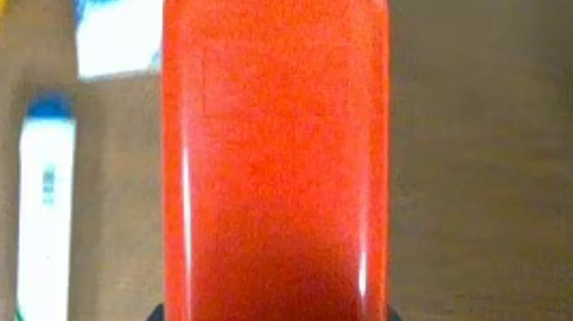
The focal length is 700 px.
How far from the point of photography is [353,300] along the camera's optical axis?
62mm

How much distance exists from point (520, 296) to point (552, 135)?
0.186ft

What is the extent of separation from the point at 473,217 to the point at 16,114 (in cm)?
16.0

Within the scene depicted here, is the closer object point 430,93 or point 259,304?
point 259,304

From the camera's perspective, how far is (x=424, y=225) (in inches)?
9.49

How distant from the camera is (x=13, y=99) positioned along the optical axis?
234 mm

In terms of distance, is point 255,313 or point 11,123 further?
point 11,123

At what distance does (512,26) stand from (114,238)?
0.16m

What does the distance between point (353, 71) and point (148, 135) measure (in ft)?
0.61

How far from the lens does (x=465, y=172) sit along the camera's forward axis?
24.3cm

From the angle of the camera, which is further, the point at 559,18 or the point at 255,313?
the point at 559,18

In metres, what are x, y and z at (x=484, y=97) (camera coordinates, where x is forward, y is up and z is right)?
(0.244, 0.023, 0.070)

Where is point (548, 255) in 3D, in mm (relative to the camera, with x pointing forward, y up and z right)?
(243, -32, 90)

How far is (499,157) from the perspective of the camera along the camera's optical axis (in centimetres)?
24.4

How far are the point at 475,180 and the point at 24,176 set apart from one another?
150mm

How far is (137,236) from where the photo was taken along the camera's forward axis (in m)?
0.23

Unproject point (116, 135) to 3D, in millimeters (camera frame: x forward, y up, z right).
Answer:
(235, 9, -58)

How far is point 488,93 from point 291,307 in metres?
0.20

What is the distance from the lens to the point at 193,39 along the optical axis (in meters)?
0.06

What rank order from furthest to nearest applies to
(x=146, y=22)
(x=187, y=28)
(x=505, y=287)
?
(x=505, y=287) → (x=146, y=22) → (x=187, y=28)

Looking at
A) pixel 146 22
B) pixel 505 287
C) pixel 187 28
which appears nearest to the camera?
pixel 187 28

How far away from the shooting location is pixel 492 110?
0.801 feet

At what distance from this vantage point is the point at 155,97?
237mm
